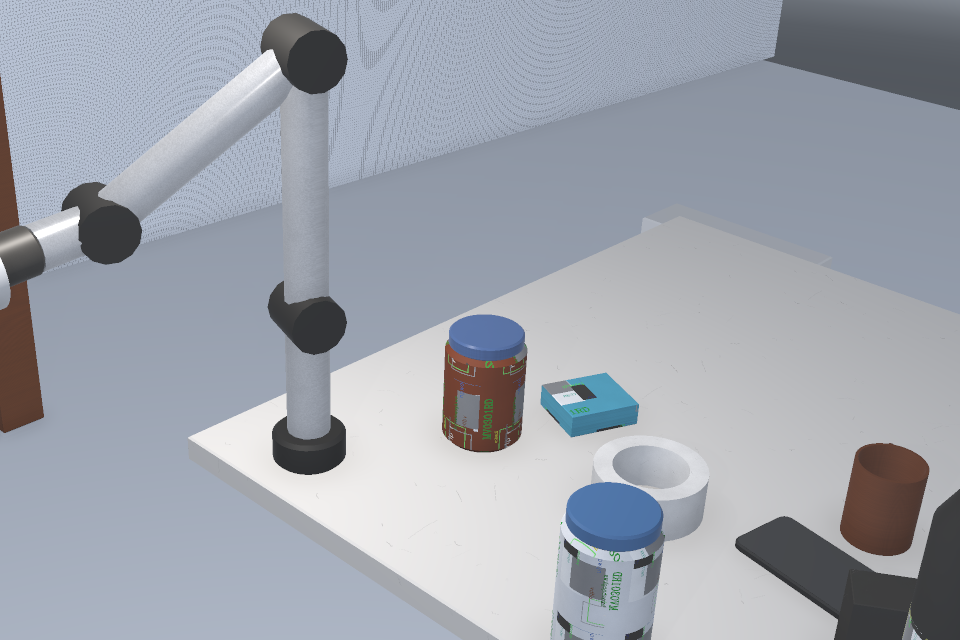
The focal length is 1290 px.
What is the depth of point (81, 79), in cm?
355.0
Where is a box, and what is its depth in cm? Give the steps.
Location: (589, 404)
Edge pixels: (548, 412), (630, 396)
Apparent size = sqrt((630 - 548)**2 + (412 - 396)**2) = 84 px
True size ~ 9.2 cm
Depth = focal length * true size / apparent size = 1290 * 9.2 / 84 = 141.3 cm
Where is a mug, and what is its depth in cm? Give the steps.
Location: (884, 502)
Edge pixels: (870, 553), (896, 445)
Apparent size = sqrt((896 - 870)**2 + (553 - 445)**2) = 111 px
True size ~ 10.8 cm
Depth = focal length * true size / apparent size = 1290 * 10.8 / 111 = 125.5 cm
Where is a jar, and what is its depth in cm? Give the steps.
Location: (484, 383)
Edge pixels: (480, 452), (488, 315)
Apparent size = sqrt((488 - 480)**2 + (452 - 315)**2) = 137 px
True size ~ 14.3 cm
Depth = focal length * true size / apparent size = 1290 * 14.3 / 137 = 134.6 cm
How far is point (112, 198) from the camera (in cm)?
114.8
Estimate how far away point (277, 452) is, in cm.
130.3
